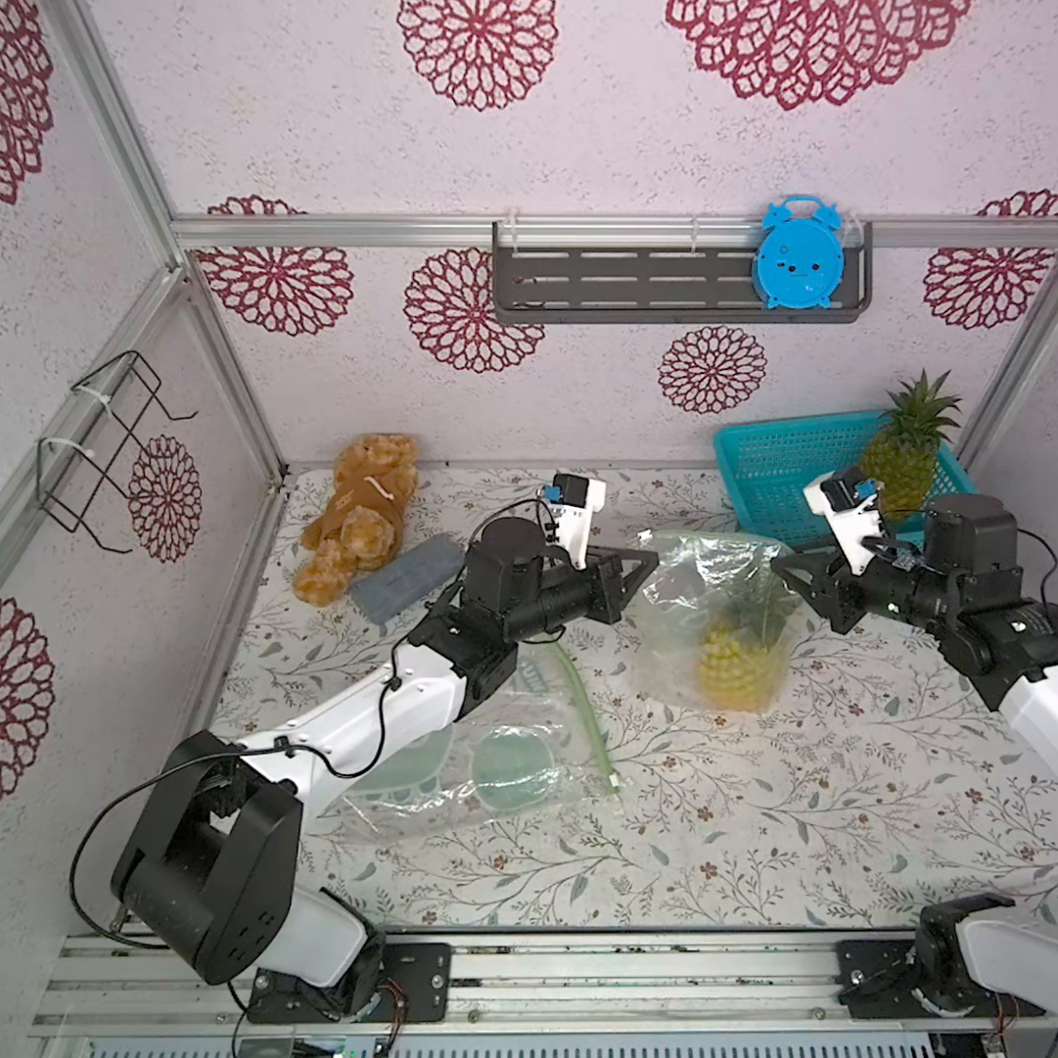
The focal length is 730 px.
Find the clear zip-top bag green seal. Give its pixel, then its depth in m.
(544, 743), 0.918 m
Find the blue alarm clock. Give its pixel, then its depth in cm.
(800, 253), 90.4 cm
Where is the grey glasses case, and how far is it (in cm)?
(390, 589), 103.8 cm
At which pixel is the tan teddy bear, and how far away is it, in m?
(356, 531), 0.946 m
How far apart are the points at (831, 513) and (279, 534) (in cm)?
87.2
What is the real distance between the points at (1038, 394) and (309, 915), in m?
1.162
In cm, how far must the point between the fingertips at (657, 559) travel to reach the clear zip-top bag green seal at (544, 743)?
30.1
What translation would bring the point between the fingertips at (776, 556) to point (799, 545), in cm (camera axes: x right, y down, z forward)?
2.0, -1.1, -1.3
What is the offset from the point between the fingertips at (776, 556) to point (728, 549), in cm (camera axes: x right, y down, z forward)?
-4.8, -0.7, 0.7
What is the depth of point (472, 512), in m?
1.178
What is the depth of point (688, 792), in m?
0.887
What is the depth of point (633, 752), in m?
0.916
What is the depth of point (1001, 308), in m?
1.066
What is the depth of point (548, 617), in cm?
69.0
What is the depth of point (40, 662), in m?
0.755
